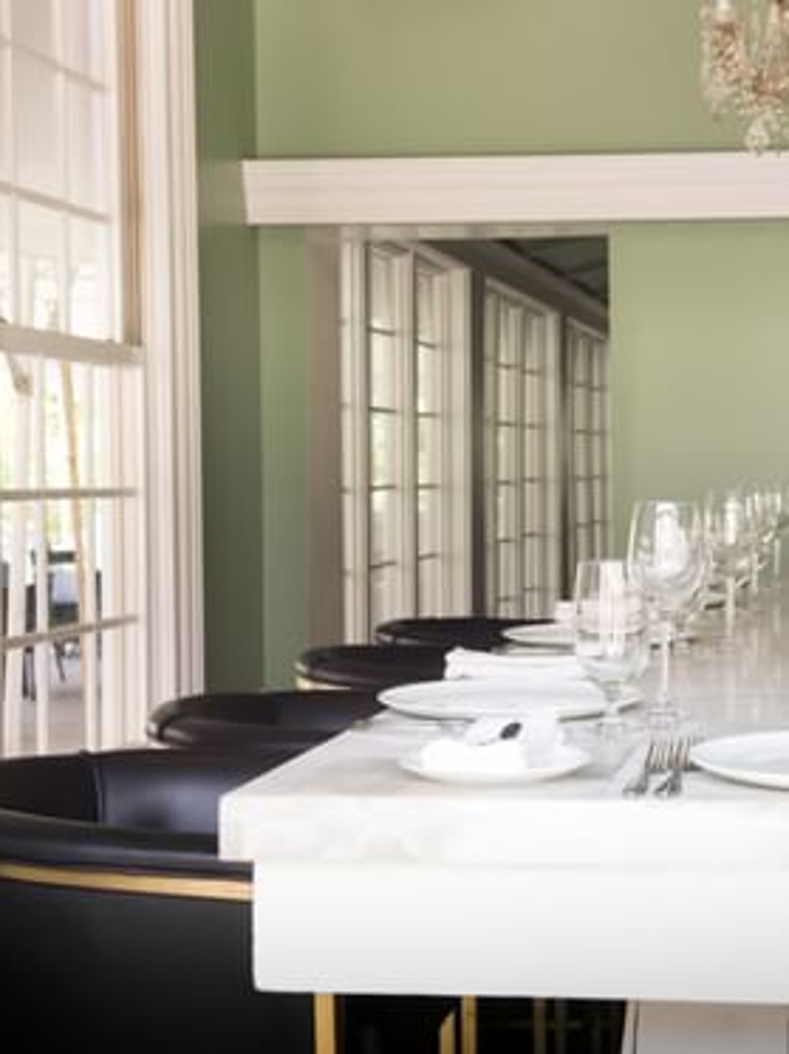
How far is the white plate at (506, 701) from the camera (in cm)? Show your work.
Endpoints: (378, 698), (604, 700)
Actual size ≈ 26.4 cm
Apparent size = sqrt((604 - 378)^2 + (700 - 698)^2) = 226 px
Focal length ≈ 1780 px
Distance = focal length * actual size / apparent size = 1780 * 26.4 / 226 = 207.9 cm
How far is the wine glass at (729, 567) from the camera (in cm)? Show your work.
Endpoints: (719, 493), (733, 636)
Actual size ≈ 24.4 cm
Apparent size = sqrt((733 - 719)^2 + (636 - 493)^2) = 144 px
Distance = focal length * actual size / apparent size = 1780 * 24.4 / 144 = 301.6 cm
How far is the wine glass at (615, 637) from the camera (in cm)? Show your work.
Endpoints: (601, 558), (617, 740)
Actual size ≈ 17.0 cm
Apparent size = sqrt((617 - 601)^2 + (740 - 558)^2) = 183 px
Distance = focal length * actual size / apparent size = 1780 * 17.0 / 183 = 165.4 cm
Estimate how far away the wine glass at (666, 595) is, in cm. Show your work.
Endpoints: (667, 499), (667, 727)
Actual size ≈ 24.6 cm
Apparent size = 727 - 499 = 228 px
Distance = focal length * actual size / apparent size = 1780 * 24.6 / 228 = 192.1 cm
